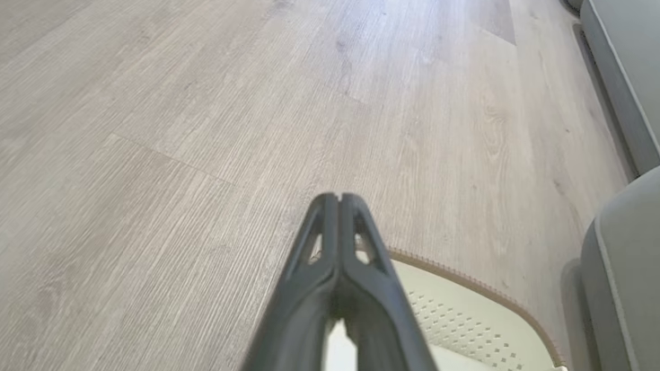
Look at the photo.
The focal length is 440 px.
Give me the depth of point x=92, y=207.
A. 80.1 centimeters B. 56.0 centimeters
B.
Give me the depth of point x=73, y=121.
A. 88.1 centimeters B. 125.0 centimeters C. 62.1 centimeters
C.
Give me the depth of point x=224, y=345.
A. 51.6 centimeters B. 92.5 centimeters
A.
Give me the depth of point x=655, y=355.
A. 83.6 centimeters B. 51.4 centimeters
B.
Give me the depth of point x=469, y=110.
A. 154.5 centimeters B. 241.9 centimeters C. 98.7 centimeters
C.
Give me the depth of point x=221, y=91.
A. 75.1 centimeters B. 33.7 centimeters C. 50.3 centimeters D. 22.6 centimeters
A.
